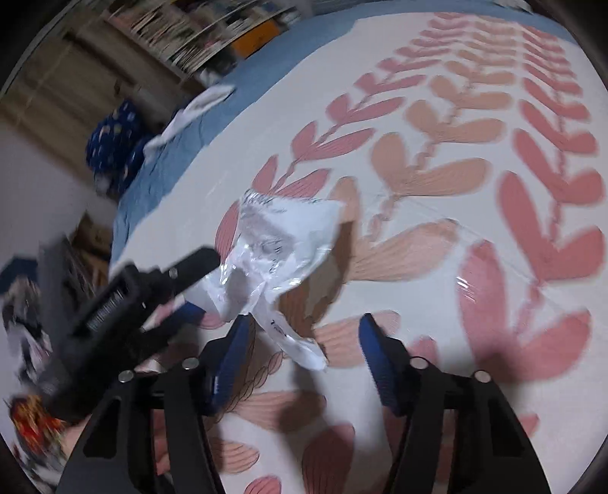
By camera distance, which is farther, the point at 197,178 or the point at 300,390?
the point at 197,178

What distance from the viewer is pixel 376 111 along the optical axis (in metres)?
0.22

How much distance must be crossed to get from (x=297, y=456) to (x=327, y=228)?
15.3cm

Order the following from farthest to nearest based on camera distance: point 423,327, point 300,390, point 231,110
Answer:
point 231,110 → point 300,390 → point 423,327

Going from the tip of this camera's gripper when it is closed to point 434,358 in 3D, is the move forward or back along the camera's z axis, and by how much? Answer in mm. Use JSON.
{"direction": "back", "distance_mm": 20}

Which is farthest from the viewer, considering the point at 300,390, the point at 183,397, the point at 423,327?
the point at 300,390

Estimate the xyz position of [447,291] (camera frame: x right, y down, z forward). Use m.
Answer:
(0.086, 0.018, 0.121)

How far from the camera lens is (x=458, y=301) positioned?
4.52 inches

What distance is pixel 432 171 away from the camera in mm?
155

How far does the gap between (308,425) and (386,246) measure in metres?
0.13

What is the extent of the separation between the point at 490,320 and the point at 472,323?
0.041 ft

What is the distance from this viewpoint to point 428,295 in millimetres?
126

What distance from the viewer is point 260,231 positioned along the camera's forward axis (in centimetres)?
14.9

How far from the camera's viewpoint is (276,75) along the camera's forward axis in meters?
0.48

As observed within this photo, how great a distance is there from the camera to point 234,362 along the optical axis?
87mm

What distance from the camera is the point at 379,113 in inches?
8.38

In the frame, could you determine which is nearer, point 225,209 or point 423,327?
point 423,327

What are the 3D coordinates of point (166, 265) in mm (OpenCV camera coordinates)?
(-203, 7, 301)

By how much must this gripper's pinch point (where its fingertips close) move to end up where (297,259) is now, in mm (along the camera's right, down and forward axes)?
(-5, -37, 0)

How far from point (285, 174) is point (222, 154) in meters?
0.21

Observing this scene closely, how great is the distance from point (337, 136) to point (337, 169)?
0.185ft

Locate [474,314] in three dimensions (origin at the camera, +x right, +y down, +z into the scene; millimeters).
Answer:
(98, 31, 107)

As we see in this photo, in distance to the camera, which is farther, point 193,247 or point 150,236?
point 150,236

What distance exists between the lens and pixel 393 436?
0.10 meters

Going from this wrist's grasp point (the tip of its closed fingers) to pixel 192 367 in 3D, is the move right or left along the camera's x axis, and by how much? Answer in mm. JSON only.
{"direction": "left", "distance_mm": 42}

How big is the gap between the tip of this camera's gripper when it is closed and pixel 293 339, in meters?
0.01

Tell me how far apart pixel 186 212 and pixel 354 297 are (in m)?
0.31
